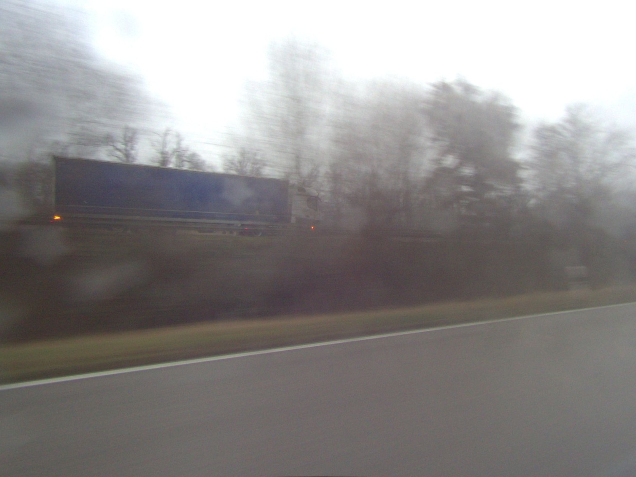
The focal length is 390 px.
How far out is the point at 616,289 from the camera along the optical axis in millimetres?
12135

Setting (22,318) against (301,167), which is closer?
(22,318)

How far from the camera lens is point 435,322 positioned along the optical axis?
22.8 ft

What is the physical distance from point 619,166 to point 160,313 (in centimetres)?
3198

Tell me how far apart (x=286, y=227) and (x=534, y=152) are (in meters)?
17.5

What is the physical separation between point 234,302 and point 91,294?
3.10m

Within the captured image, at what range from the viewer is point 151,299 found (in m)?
8.71

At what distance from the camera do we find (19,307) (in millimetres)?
8985

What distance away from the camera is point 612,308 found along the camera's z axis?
8.89 meters

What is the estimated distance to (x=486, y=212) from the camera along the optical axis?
1617 cm

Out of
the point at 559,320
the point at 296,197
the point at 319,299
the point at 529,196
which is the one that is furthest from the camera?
the point at 529,196

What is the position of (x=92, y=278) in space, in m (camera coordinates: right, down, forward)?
(-4.87, 0.83, 8.49)

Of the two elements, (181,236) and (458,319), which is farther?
(181,236)

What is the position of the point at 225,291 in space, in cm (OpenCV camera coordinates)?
(-223, 124, 954)

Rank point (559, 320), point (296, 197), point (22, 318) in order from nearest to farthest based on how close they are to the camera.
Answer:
point (559, 320) → point (22, 318) → point (296, 197)

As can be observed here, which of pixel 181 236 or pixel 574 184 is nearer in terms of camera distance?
pixel 181 236

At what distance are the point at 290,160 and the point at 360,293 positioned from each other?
5.03m

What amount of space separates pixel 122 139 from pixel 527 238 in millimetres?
17909

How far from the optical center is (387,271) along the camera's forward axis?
12302 mm

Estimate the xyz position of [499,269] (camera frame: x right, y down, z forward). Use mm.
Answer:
(7159, 1170, 15329)

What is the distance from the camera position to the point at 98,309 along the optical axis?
322 inches

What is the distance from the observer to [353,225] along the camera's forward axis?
11989mm

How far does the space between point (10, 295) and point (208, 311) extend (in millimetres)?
3851
